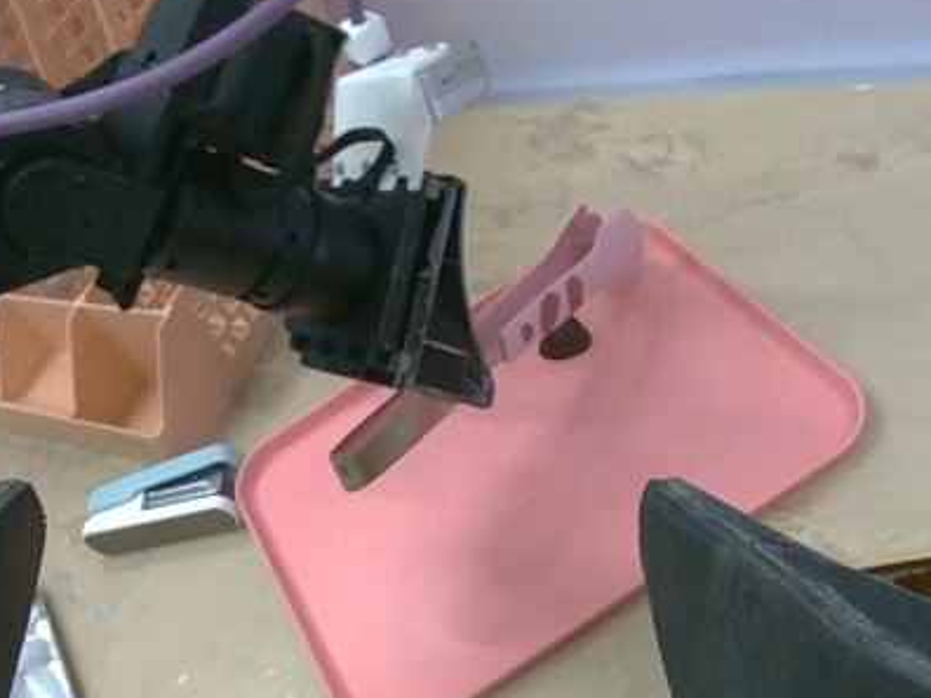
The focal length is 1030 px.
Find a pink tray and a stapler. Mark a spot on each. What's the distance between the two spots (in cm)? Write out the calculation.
Pink tray: pixel (450, 567), depth ≈ 54.6 cm
Stapler: pixel (165, 506), depth ≈ 62.0 cm
Difference in the image plane ≈ 16.7 cm
Depth difference = 62.0 − 54.6 = 7.4 cm
Total distance = √(difference in the image plane² + depth difference²) = √(16.7² + 7.4²) = 18.3 cm
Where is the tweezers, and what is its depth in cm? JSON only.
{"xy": [588, 266], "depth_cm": 58.5}
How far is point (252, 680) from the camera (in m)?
0.55
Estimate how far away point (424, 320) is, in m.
0.45
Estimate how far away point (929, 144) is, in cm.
58.8
